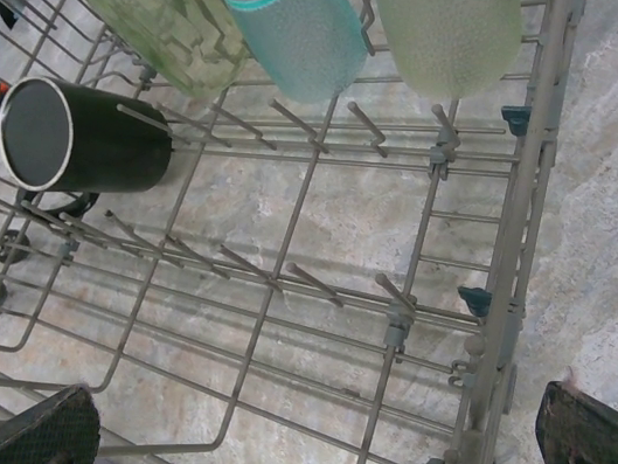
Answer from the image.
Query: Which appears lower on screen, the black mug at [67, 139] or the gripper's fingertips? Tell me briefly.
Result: The gripper's fingertips are lower in the photo.
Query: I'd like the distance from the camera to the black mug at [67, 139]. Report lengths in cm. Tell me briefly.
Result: The black mug at [67, 139] is at a depth of 30.6cm.
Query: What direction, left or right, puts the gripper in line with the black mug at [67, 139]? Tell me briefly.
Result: With respect to the fingers, the black mug at [67, 139] is located on the left.
